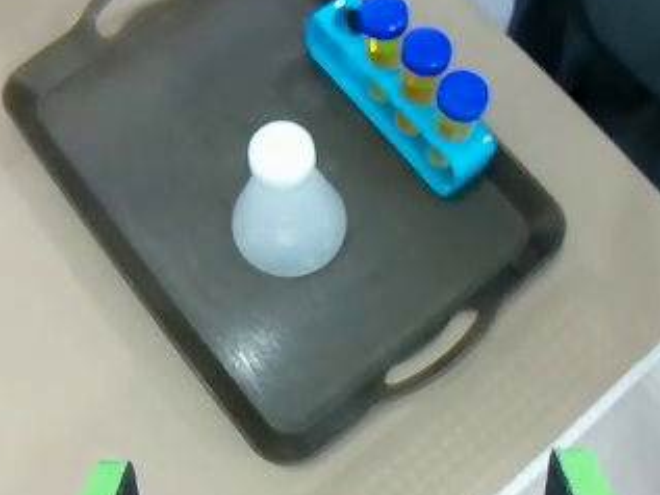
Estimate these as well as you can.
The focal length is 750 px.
Query: How far is the tray @ [144, 129] from where the picture was taken? In millimeters, please. A rough figure will do.
Result: 592
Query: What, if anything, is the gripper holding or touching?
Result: The gripper is not holding or touching anything.
Query: Is the camera closer to the surface at [367, 5] than to the surface at [590, 21]?
Result: Yes
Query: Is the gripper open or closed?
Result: The gripper is open.
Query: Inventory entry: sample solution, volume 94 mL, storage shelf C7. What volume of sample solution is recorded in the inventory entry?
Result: The recorded volume of the sample solution is 94 mL.
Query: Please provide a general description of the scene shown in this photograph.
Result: A dark grey tray with handle openings rests on a beige surface. A translucent, cone-shaped container with a white cap stands on the tray, and a bright blue rack near one edge holds three blue-capped vials containing yellowish contents. Green-tipped gripper fingers are visible at the bottom corners of the image.
